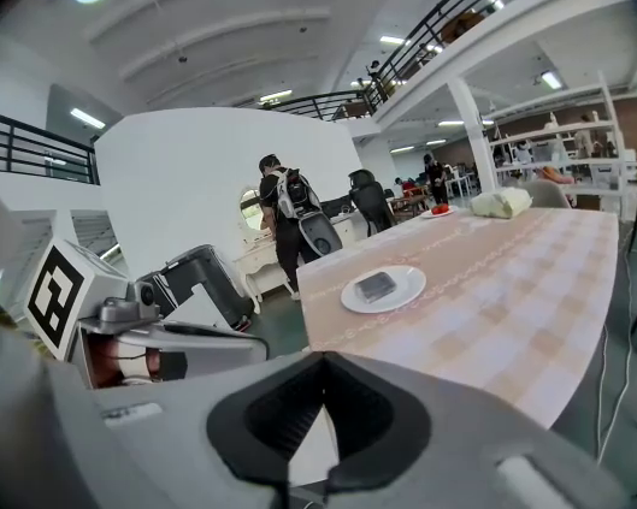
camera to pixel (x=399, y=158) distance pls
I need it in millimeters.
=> The depth of pixel (x=399, y=158) is 4185 mm.
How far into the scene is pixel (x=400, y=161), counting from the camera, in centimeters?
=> Looking through the camera, pixel (x=400, y=161) is about 419.4 cm away.
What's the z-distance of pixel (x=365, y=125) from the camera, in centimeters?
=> The depth of pixel (x=365, y=125) is 376.1 cm.
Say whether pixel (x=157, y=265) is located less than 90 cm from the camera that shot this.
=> No.
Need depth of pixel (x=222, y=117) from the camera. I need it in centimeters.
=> Pixel (x=222, y=117) sits 200.6 cm from the camera.
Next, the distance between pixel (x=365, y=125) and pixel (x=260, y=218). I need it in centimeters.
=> The distance from pixel (x=365, y=125) to pixel (x=260, y=218) is 351.3 cm.
